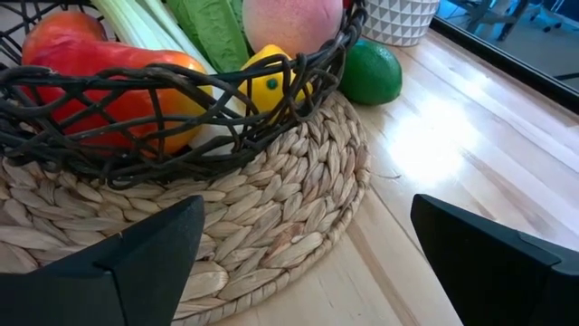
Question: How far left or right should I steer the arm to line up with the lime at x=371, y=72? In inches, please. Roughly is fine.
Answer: 3 in to the right.

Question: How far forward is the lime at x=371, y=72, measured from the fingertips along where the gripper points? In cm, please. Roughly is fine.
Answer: About 22 cm.

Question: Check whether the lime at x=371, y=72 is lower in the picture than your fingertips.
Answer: No.

